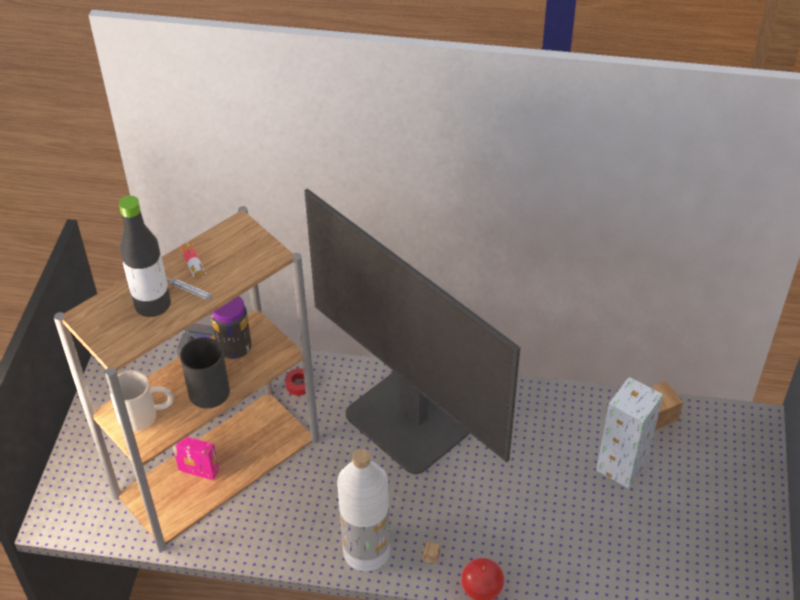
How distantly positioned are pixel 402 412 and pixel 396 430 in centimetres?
4.6

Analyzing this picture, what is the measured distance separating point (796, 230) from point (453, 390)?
2.805 ft

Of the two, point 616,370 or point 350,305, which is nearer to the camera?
point 350,305

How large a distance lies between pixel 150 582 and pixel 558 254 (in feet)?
4.35

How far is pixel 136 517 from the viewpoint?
244.1 cm

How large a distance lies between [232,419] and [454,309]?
0.63 meters

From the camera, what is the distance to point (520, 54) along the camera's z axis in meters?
2.44

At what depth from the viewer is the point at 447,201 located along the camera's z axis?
9.073ft

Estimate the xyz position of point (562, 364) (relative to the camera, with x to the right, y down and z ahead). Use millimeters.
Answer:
(397, 158, 3116)

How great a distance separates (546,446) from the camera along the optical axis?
2548mm

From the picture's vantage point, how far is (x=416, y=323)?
232.0cm

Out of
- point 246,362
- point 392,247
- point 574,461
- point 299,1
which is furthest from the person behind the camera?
point 299,1

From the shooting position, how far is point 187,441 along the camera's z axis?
2.44 m

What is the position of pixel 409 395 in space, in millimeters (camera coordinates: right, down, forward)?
(19, 190, 2529)

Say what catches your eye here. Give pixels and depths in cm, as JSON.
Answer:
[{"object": "jar", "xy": [232, 328], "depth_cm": 228.3}, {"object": "bottle", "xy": [142, 262], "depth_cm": 197.8}]

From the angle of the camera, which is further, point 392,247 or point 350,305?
point 392,247

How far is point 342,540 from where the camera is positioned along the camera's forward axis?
234.8 centimetres

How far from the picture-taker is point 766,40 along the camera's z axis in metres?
4.26
